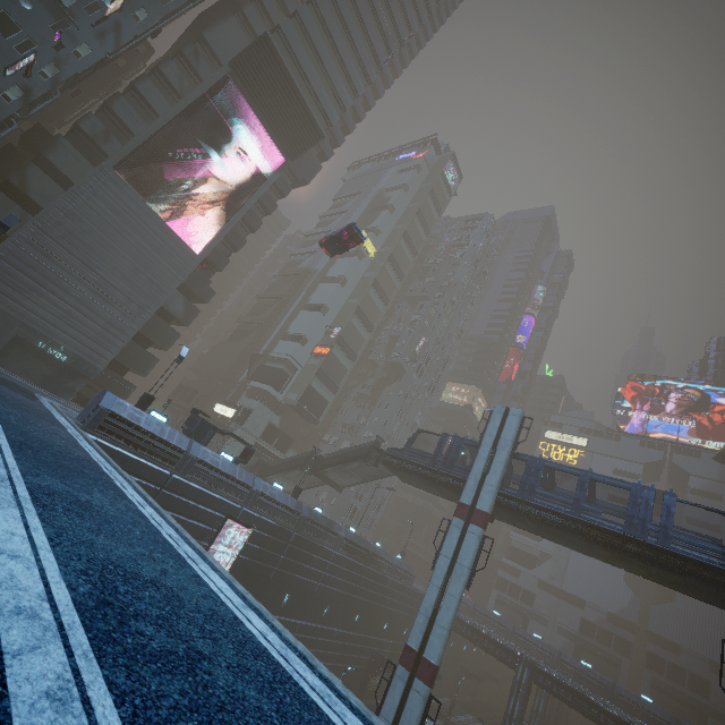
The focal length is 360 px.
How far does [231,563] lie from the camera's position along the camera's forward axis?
24750mm

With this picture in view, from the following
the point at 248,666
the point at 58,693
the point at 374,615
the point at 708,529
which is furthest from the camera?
the point at 708,529

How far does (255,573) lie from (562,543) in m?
22.2

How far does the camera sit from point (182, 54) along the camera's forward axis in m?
32.3

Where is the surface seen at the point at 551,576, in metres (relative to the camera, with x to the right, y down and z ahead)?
(38.57, 43.66, 74.12)

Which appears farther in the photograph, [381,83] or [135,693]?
[381,83]

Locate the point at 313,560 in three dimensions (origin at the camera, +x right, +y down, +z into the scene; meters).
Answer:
(-4.24, 17.01, 31.19)

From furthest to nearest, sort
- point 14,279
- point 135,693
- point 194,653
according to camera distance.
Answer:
1. point 14,279
2. point 194,653
3. point 135,693

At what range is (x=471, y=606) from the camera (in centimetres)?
5625

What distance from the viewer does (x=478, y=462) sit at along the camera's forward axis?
26.3 metres

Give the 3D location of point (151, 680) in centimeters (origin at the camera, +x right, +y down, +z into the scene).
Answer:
(-196, 294, 336)

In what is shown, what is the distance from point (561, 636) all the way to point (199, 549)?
8634cm

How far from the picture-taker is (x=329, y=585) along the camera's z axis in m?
33.2

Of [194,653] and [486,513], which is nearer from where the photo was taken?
[194,653]

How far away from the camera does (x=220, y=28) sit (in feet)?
112

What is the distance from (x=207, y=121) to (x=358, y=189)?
37.5 m

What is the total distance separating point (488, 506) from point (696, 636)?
226 ft

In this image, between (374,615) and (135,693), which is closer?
(135,693)

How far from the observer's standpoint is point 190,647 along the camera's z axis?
14.0 ft

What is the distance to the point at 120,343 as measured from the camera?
93.2 ft

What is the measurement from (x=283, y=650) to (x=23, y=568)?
146 inches

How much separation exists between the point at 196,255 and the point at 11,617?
109 feet

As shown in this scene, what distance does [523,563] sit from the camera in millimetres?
78125
